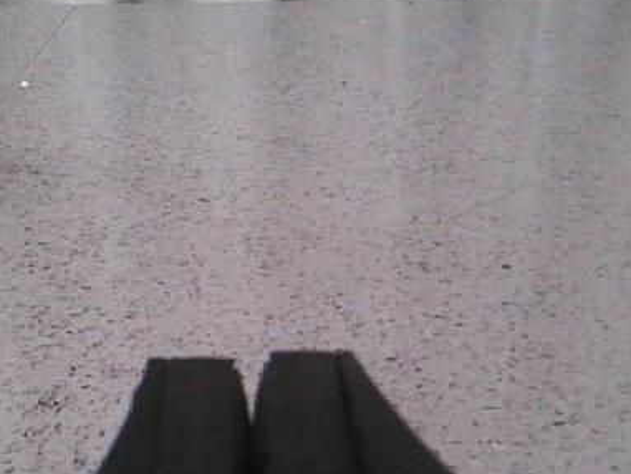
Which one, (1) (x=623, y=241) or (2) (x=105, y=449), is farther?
(1) (x=623, y=241)

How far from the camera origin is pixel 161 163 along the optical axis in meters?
0.38

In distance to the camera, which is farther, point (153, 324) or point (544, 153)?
point (544, 153)

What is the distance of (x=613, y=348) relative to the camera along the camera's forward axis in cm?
27.0

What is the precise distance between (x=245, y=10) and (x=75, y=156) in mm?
296

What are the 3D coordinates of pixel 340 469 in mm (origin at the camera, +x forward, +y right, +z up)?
(87, 2, -24)

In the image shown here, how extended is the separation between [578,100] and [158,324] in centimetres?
29.6

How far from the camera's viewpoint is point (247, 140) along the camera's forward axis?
16.13 inches

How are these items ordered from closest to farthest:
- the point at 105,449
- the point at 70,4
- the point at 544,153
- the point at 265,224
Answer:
the point at 105,449 < the point at 265,224 < the point at 544,153 < the point at 70,4

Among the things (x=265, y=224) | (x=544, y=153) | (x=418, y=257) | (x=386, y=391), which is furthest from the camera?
(x=544, y=153)

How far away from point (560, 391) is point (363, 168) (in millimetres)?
160

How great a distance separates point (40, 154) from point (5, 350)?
15.7cm

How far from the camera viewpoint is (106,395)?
0.24 metres

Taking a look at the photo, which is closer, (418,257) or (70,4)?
(418,257)

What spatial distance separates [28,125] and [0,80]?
0.09 m

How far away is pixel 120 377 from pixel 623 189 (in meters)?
0.23

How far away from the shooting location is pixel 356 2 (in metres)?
0.67

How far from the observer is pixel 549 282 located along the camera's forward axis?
30.2 centimetres

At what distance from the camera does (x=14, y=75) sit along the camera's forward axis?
19.45 inches

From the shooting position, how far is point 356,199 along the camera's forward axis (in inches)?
13.99

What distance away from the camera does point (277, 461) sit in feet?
0.29

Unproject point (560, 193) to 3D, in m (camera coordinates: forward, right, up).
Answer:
(0.364, 0.104, 0.019)

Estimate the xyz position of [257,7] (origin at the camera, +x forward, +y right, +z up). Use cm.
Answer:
(64.8, -4.6, 18.5)
